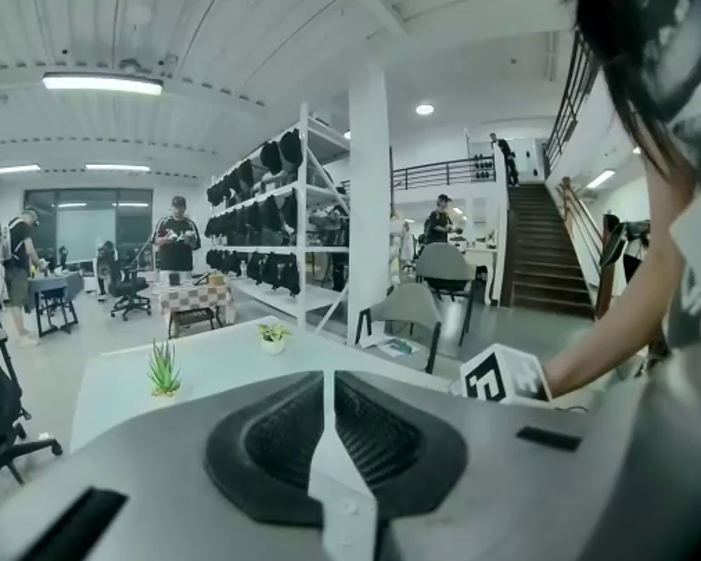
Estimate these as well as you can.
the surface at (190, 177) depth (meters): 4.12
nearer to lens (the surface at (180, 232) / the surface at (511, 286)): surface at (180, 232)
the surface at (480, 172) depth from viewpoint (meters): 6.10
the surface at (230, 367) camera distance (meters): 0.44
camera range to the surface at (233, 155) (meters): 3.54
the surface at (473, 317) z distance from camera (meters): 2.27
